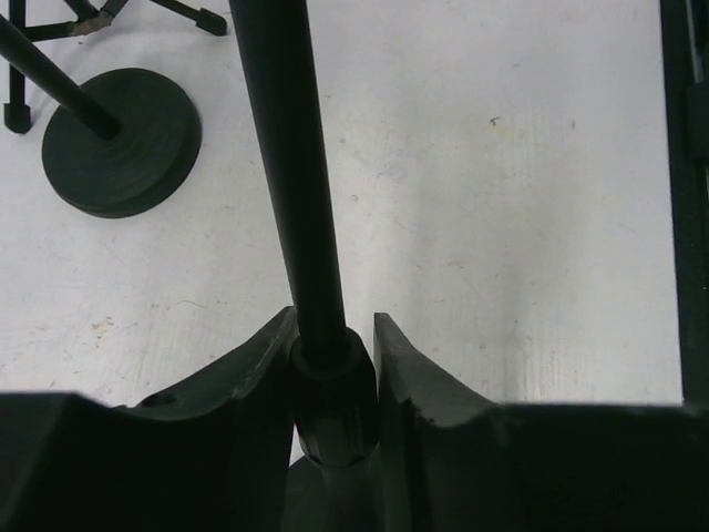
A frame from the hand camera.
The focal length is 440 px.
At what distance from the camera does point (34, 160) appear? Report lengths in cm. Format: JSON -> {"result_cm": 32.6}
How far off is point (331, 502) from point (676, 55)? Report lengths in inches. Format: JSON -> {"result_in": 13.7}
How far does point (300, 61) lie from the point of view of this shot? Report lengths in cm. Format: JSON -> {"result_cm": 6.9}
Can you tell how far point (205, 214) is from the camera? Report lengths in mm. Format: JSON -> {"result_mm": 296}
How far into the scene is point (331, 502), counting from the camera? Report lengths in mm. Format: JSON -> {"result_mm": 136}
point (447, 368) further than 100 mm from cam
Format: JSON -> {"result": true}
